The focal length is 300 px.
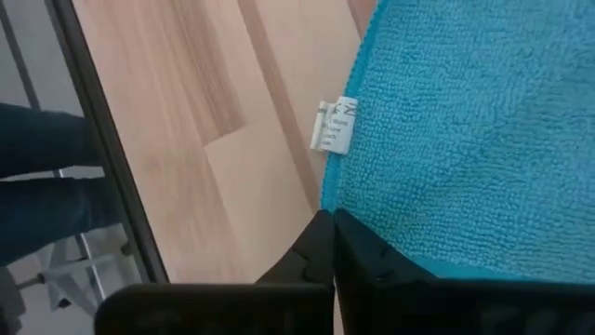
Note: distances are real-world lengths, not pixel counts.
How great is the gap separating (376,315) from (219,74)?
0.123 m

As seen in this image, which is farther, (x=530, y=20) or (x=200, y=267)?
(x=200, y=267)

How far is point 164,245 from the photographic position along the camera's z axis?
170 millimetres

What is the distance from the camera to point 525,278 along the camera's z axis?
0.103 metres

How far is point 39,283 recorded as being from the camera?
1.488m

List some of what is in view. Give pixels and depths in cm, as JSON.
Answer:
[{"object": "white tag", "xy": [334, 126], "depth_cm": 11.7}]

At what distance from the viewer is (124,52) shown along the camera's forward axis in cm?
16.3

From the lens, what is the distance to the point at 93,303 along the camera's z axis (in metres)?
1.431

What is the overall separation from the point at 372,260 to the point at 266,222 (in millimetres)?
82

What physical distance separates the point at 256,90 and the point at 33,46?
1.928 metres

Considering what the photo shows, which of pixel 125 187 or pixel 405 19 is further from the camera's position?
pixel 125 187

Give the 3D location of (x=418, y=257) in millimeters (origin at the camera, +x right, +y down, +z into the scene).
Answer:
(45, 33, 112)

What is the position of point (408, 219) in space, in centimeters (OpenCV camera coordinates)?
(4.1, 1.9, 11.3)

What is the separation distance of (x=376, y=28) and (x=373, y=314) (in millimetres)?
100

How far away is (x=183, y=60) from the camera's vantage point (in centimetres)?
14.9

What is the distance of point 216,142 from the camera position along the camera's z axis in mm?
148

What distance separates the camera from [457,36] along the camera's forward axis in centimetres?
10.5

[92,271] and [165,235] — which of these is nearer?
[165,235]
